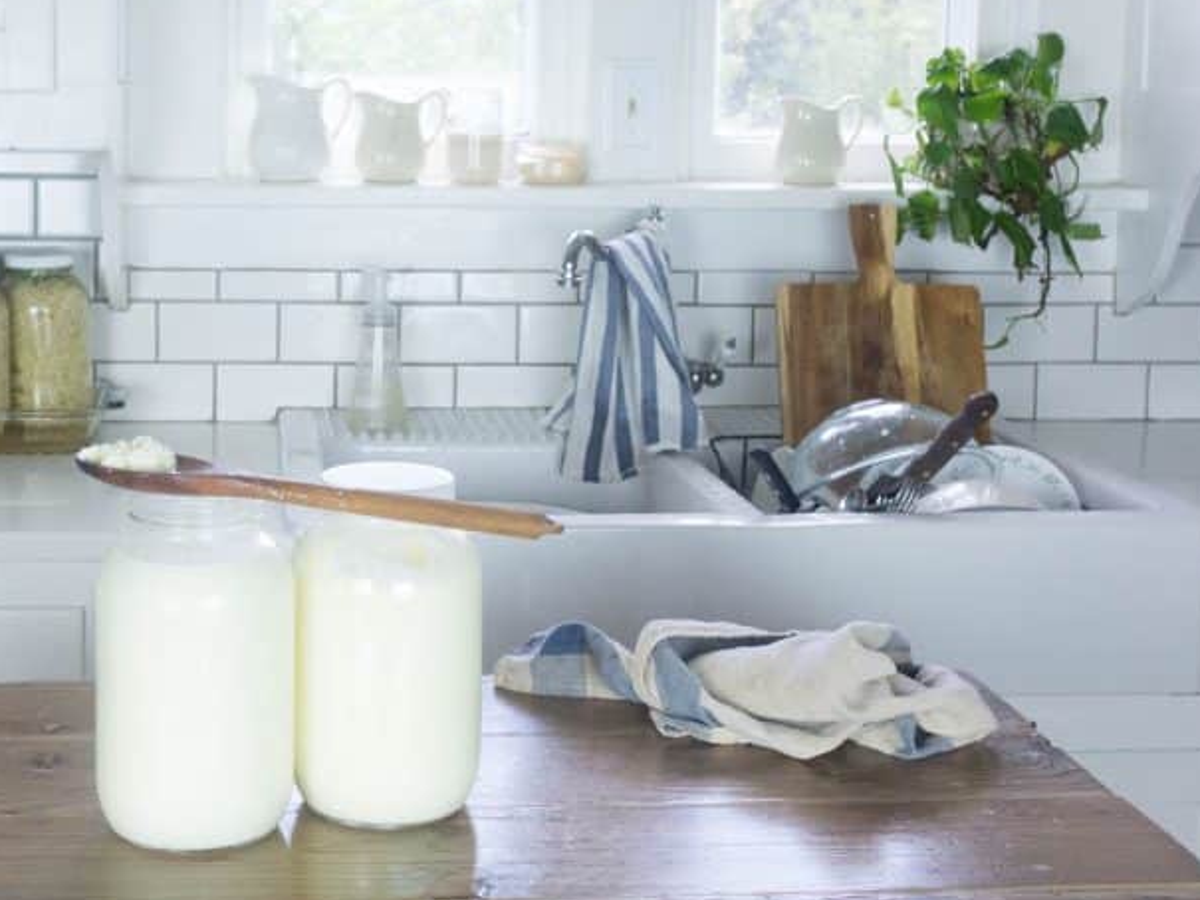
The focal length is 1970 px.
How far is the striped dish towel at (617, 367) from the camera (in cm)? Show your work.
Edges: (581, 230), (630, 479)
True size ≈ 34.6 cm
Size in the image = √((630 − 581)² + (479 − 230)²) = 254 px
Distance from the camera = focal length × true size / size in the image = 1970 × 34.6 / 254 = 268.4 cm
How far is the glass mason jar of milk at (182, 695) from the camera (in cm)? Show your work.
Edges: (195, 497), (193, 852)
True size ≈ 22.4 cm
Size in the image = √((195 − 193)² + (852 − 497)²) = 355 px
Distance from the camera = focal length × true size / size in the image = 1970 × 22.4 / 355 = 124.3 cm
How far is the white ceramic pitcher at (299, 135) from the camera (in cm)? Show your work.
Edges: (288, 77), (288, 183)
True size ≈ 15.3 cm
Size in the image = 183 − 77 = 106 px
Distance from the camera = focal length × true size / size in the image = 1970 × 15.3 / 106 = 284.3 cm
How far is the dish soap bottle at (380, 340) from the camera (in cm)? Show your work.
Edges: (377, 267), (376, 434)
True size ≈ 24.0 cm
Size in the image = √((377 − 376)² + (434 − 267)²) = 167 px
Distance from the camera = focal length × true size / size in the image = 1970 × 24.0 / 167 = 283.1 cm
